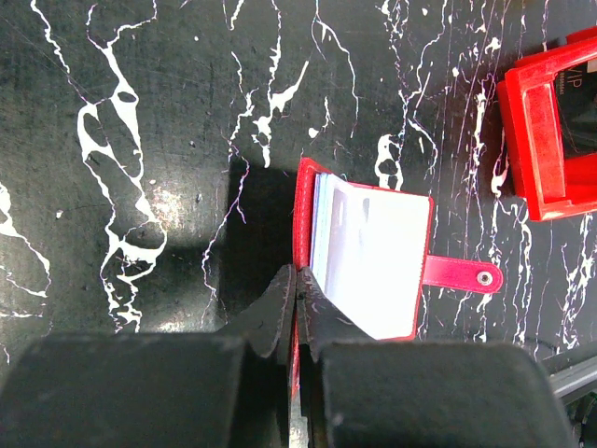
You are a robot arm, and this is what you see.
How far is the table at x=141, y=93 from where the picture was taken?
16.0 cm

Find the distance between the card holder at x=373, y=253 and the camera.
21.9 cm

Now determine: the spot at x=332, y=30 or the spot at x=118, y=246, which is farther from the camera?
the spot at x=332, y=30

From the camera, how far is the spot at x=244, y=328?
8.4 cm

